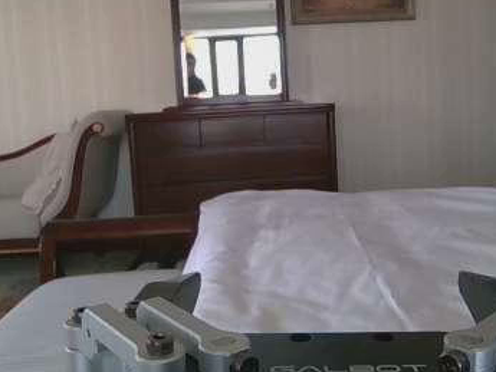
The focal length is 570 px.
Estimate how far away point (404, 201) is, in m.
1.51
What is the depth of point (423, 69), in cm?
371.6
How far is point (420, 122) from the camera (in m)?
3.75
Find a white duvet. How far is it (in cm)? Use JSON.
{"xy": [286, 260], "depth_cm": 105.1}
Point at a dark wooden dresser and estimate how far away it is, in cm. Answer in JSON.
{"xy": [193, 154], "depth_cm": 317.3}
